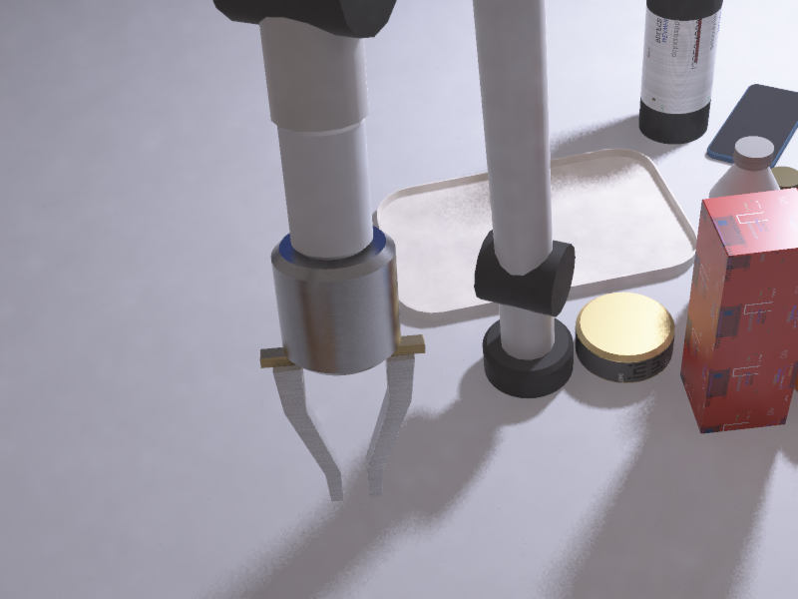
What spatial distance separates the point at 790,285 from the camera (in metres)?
0.693

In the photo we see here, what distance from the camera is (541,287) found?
764mm

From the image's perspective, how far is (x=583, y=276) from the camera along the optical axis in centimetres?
95.1

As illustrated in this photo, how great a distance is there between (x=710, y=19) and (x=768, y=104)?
0.169 metres

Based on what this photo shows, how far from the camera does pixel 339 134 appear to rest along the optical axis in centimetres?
44.5

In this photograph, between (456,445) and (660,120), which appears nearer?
(456,445)

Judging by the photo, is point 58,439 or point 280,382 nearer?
point 280,382

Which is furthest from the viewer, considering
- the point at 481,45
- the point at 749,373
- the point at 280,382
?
the point at 749,373

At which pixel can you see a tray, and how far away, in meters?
(588,214), 1.017 meters

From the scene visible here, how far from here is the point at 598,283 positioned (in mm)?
931

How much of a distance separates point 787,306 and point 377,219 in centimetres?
45.4

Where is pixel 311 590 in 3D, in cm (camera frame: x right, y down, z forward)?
(-6.6, 22.0, 74.3)

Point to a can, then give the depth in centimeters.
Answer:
(624,337), 84.4 centimeters

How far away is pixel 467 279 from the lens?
96.7 cm

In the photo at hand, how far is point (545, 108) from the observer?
2.200 feet

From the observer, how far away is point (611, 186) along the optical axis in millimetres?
1045

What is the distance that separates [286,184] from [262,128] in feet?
2.517

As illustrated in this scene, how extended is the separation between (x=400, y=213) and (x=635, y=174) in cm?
25.6

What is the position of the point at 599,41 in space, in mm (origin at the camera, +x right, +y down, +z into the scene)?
(259, -332, 1266)
